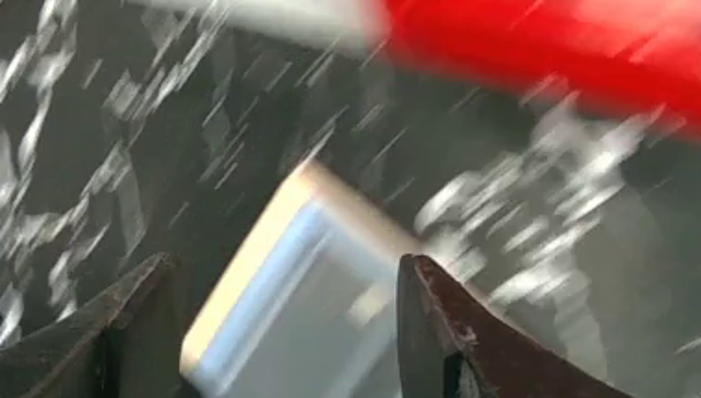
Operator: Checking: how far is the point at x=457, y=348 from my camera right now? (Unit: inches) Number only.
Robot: 3.8
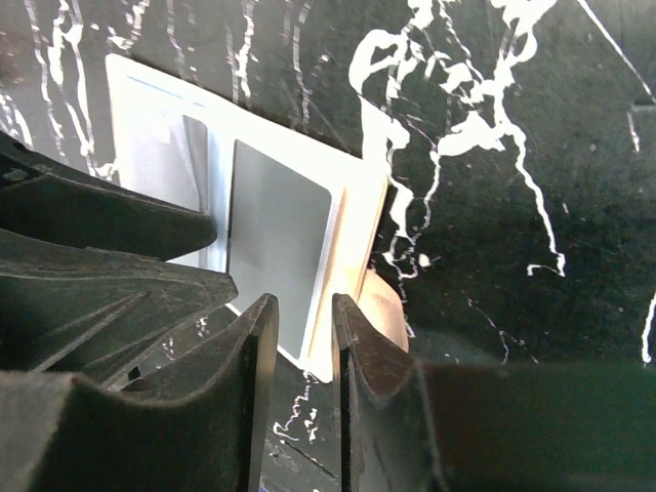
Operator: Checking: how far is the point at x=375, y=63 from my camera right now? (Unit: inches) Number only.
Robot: 5.4
